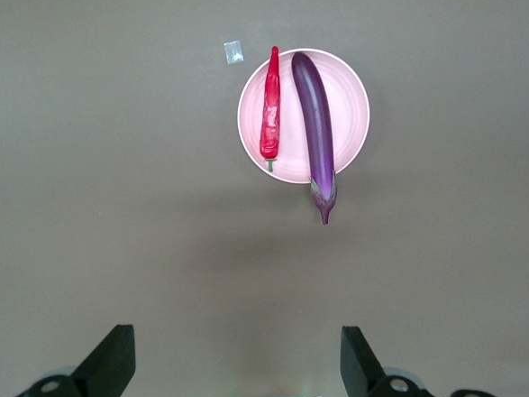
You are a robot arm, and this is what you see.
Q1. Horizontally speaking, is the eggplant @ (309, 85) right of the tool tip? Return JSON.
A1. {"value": true}

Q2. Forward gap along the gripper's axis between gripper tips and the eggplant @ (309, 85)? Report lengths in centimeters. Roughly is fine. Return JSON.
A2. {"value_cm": 35}

